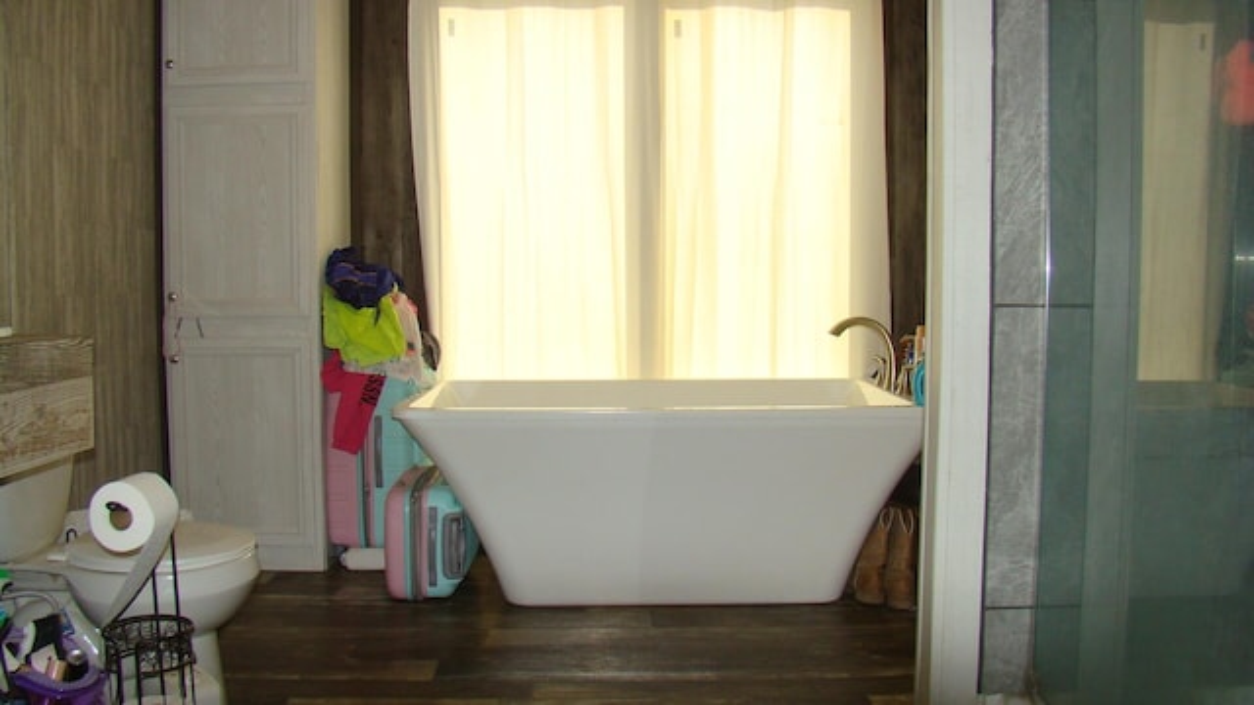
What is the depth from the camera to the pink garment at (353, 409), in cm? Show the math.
Edges: (359, 372), (333, 448)
True size across the view: about 28.7 cm
Apparent size = sqrt((359 - 333)^2 + (448 - 372)^2) = 80 px
Focal length: about 980 px
Depth = focal length * true size / apparent size = 980 * 28.7 / 80 = 351.6 cm
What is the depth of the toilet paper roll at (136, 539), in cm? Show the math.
Edges: (104, 484), (120, 616)
True size across the view: about 27.0 cm
Apparent size = sqrt((120 - 104)^2 + (616 - 484)^2) = 133 px
Depth = focal length * true size / apparent size = 980 * 27.0 / 133 = 198.9 cm
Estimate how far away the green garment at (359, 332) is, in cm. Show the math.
Edges: (322, 329), (404, 329)
True size across the view: about 29.1 cm
Apparent size = 404 - 322 = 82 px
Depth = focal length * true size / apparent size = 980 * 29.1 / 82 = 347.8 cm
